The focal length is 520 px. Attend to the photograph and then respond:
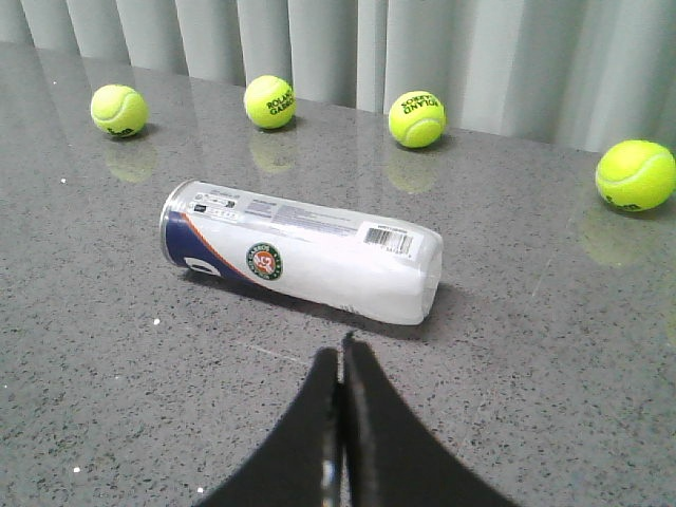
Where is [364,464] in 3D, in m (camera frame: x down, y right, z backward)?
(0.031, 0.004, -0.073)

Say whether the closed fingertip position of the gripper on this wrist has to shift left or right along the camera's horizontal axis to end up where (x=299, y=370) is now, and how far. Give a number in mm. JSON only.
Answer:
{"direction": "left", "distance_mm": 26}

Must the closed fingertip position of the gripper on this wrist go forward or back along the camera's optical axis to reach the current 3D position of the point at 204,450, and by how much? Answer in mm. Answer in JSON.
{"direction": "forward", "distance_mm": 183}

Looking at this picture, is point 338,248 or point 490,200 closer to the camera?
point 338,248

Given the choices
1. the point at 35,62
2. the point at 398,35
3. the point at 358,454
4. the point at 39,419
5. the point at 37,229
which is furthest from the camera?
the point at 35,62

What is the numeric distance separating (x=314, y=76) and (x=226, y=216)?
0.46 metres

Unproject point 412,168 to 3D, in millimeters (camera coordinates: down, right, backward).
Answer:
(-83, 89, -594)

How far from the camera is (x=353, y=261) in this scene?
351mm

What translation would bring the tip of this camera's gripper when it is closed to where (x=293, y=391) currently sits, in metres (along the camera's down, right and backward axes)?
(0.064, -0.029, -0.217)

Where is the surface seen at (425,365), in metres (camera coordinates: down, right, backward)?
(0.083, 0.061, -0.349)

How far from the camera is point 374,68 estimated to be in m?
0.72

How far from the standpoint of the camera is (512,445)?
0.30m

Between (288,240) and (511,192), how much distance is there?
0.934 ft

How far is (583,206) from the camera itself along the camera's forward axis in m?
0.52

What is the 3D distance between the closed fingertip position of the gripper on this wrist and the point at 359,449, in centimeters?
3.8

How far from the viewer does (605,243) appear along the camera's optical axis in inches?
18.26

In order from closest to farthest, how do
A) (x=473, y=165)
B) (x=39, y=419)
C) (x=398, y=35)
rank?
(x=39, y=419) < (x=473, y=165) < (x=398, y=35)

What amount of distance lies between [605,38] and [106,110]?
1.954 feet

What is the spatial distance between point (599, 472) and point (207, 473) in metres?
0.21

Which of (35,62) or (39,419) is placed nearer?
(39,419)

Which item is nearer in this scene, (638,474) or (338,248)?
(638,474)

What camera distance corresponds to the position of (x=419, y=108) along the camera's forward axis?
1.968 feet

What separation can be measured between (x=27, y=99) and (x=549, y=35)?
29.17 inches

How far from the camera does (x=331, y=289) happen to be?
0.36 metres

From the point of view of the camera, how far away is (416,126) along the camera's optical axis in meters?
0.60

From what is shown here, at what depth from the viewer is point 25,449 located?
0.993 feet

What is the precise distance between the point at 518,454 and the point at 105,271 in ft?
1.13
